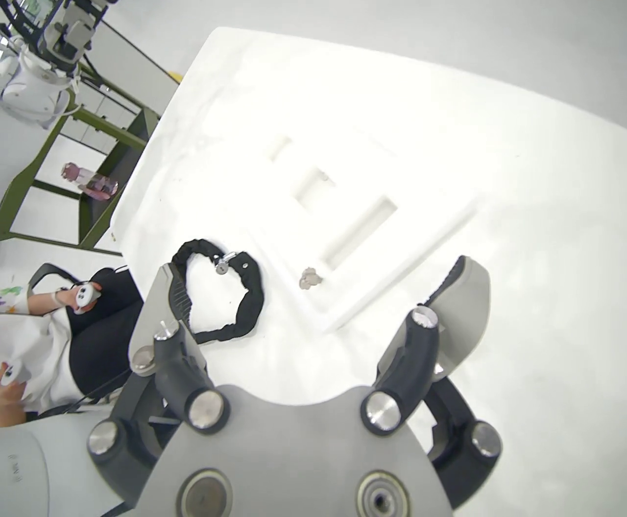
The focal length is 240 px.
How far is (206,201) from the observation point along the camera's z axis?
17.47 inches

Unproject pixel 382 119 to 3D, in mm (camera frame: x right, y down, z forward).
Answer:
(100, -168, 289)

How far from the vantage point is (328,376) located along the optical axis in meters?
0.281

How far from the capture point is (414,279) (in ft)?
0.816

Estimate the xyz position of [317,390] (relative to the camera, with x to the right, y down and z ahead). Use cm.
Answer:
(1.7, 17.1, 28.5)

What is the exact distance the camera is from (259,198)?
33.2 centimetres

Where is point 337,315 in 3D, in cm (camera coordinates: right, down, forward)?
(3.6, 6.9, 25.2)

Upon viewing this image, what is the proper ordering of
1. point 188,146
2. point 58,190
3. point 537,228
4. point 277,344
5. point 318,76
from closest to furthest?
point 537,228
point 277,344
point 318,76
point 188,146
point 58,190

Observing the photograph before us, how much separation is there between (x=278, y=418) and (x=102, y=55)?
7.020 feet

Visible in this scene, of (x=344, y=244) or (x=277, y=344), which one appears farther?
(x=277, y=344)

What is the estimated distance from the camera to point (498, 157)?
0.726 feet

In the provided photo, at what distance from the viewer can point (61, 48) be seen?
305mm

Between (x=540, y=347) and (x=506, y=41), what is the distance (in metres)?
1.191

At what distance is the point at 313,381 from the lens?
29.0 centimetres

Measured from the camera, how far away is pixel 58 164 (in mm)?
2123

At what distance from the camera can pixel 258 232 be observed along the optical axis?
12.68 inches

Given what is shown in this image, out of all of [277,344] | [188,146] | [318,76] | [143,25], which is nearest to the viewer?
[277,344]

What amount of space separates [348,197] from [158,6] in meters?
4.192

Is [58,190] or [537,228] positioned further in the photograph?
[58,190]

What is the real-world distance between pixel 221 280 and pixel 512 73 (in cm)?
117.0

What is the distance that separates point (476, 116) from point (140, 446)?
0.357 meters

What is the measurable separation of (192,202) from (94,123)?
573mm

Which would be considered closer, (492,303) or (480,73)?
(492,303)
